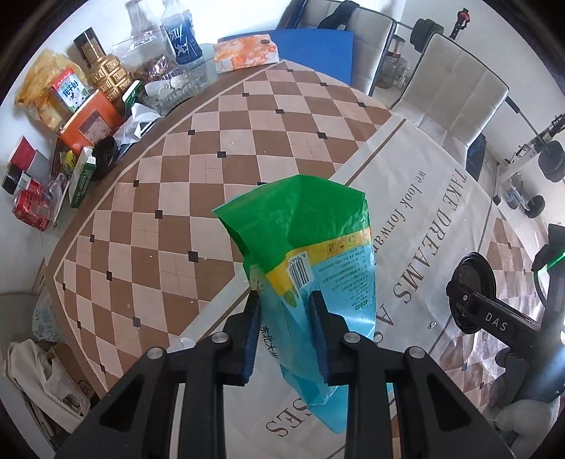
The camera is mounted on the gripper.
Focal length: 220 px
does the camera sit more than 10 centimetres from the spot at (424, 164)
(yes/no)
Yes.

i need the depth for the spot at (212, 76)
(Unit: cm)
Its depth is about 34.2 centimetres.

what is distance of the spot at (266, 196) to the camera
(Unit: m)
Approximately 0.108 metres.

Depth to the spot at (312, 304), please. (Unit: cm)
10.2 centimetres.

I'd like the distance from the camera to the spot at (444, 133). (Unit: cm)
Estimated at 71.3 centimetres.

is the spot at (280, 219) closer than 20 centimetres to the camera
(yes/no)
Yes.

